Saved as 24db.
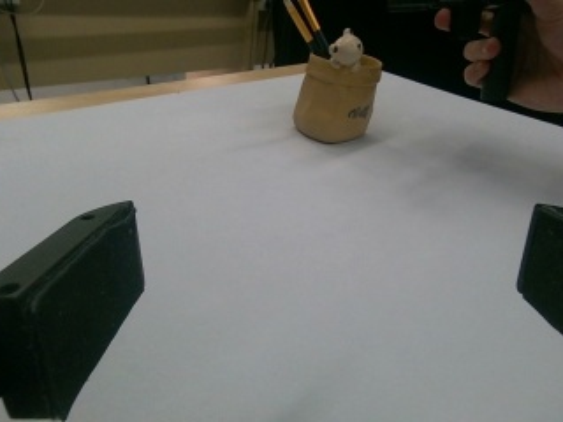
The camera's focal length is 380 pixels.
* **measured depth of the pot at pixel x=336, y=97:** 14 inches
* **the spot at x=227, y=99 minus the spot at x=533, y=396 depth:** 12 inches
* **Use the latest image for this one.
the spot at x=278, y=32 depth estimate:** 63 inches
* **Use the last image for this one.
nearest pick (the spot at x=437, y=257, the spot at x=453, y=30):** The spot at x=437, y=257
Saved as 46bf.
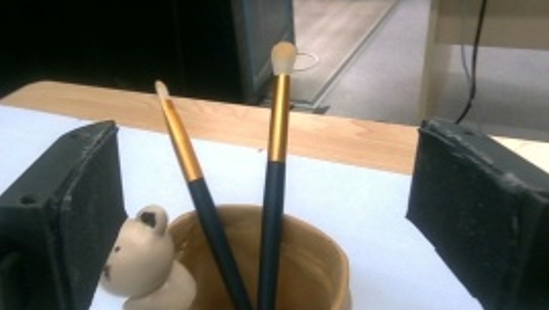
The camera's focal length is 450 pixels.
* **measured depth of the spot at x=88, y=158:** 3 inches
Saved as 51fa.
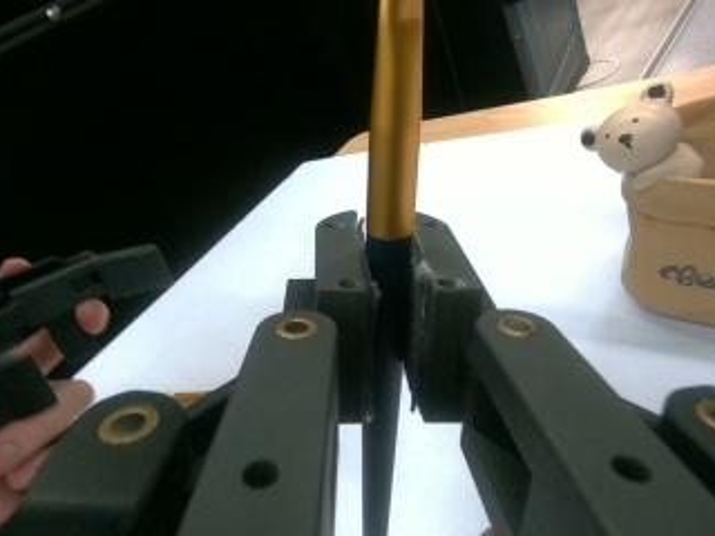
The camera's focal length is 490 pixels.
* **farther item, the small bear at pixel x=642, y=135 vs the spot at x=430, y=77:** The spot at x=430, y=77
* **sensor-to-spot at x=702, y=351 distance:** 8 inches
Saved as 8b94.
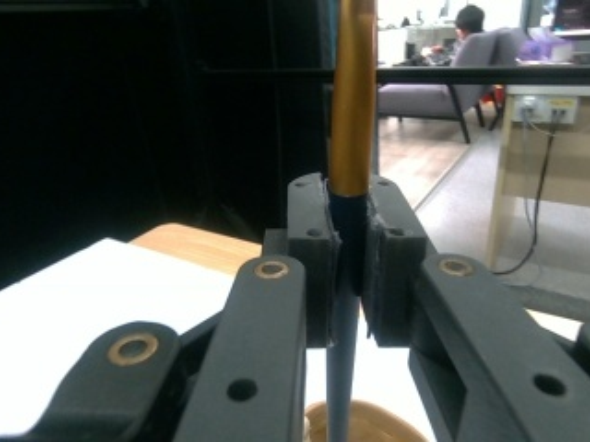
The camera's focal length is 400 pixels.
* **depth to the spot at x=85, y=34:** 45 inches
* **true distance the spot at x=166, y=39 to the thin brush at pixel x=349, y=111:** 55 inches
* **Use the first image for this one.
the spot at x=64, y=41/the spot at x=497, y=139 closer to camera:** The spot at x=497, y=139
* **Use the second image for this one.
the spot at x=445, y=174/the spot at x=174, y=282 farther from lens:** The spot at x=174, y=282
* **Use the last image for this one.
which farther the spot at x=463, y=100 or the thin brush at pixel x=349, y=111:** The spot at x=463, y=100
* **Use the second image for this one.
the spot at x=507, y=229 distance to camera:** 3 inches
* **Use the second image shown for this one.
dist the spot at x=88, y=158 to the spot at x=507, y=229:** 3 inches
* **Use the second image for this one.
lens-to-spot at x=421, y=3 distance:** 112 inches
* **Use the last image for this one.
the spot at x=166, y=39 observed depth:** 51 inches
